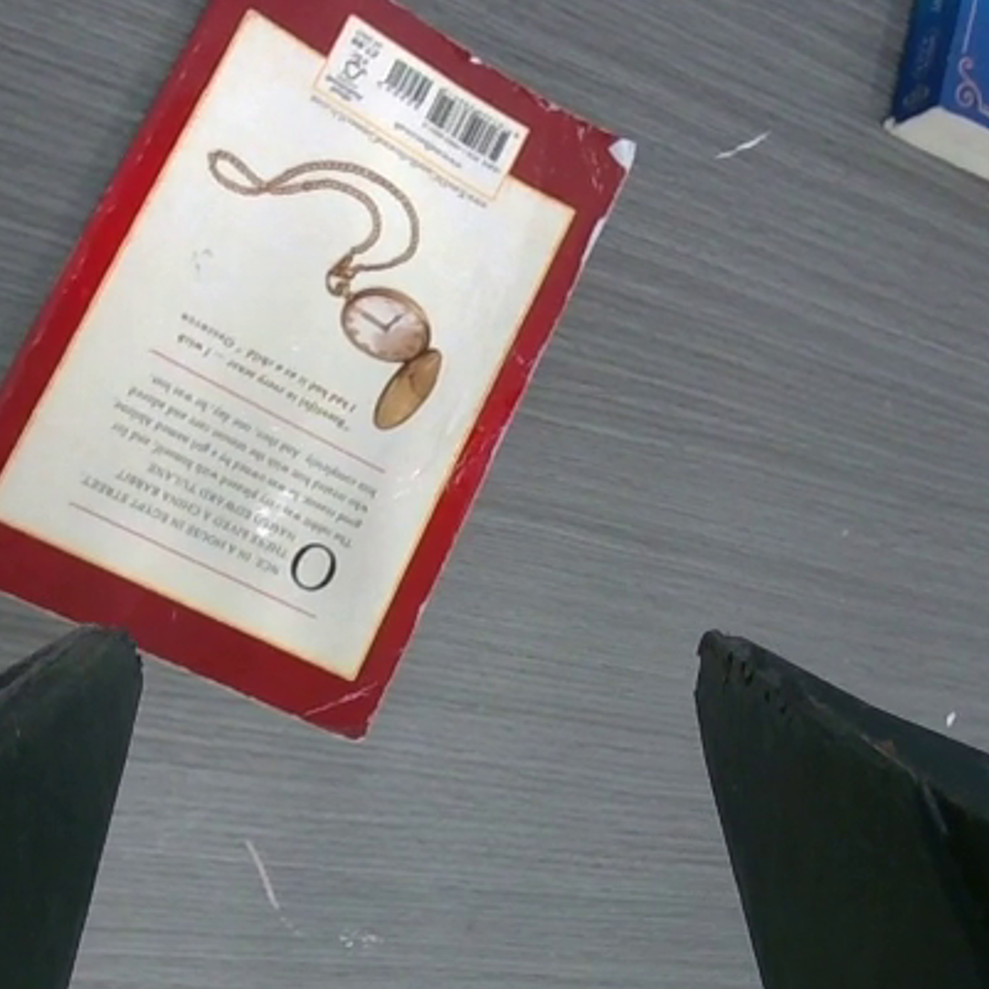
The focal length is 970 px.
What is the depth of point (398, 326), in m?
0.277
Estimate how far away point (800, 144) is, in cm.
34.7
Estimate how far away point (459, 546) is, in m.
0.309
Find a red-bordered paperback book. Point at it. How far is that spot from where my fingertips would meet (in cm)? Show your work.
Where the fingertips would meet: pixel (414, 647), depth ≈ 14.9 cm
Red-bordered paperback book: pixel (289, 339), depth ≈ 26.8 cm
Ahead = object depth − fingertip depth = 26.8 − 14.9 = 11.9 cm
Right of the fingertips ≈ -3.7 cm
Down from the fingertips ≈ -7.1 cm
Total distance = √(ahead² + right² + down²) = √(11.9² + (-3.7)² + (-7.1)²) = 14.3 cm
